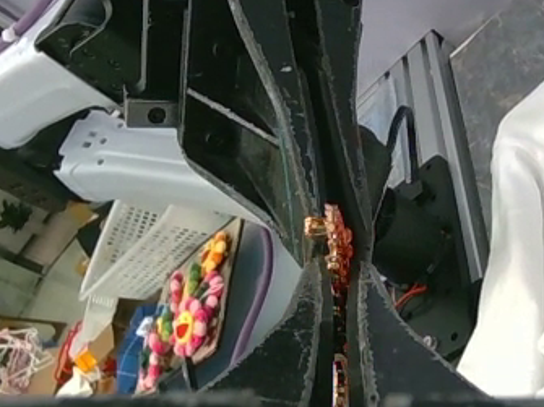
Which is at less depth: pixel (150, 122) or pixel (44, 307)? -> pixel (150, 122)
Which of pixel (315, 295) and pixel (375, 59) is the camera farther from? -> pixel (375, 59)
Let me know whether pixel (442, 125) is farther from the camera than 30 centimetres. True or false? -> true
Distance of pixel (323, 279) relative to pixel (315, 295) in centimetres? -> about 1.1 centimetres
